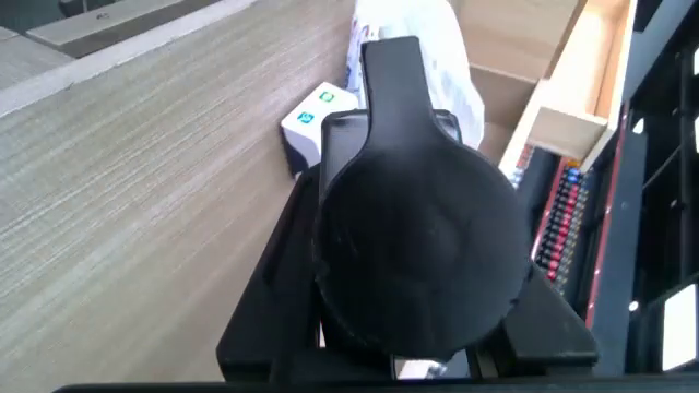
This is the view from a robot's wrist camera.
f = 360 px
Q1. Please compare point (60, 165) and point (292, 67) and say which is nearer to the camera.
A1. Point (60, 165).

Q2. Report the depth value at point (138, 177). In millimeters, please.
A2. 286 millimetres.

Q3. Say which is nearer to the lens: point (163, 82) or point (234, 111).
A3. Point (163, 82).

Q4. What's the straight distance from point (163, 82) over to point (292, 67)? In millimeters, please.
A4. 158 millimetres.

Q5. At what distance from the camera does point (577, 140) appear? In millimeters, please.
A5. 905 millimetres.

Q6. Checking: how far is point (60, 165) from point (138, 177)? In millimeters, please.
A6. 57 millimetres.

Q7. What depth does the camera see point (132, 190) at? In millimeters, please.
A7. 286 millimetres.

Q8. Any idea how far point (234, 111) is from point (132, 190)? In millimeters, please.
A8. 117 millimetres.

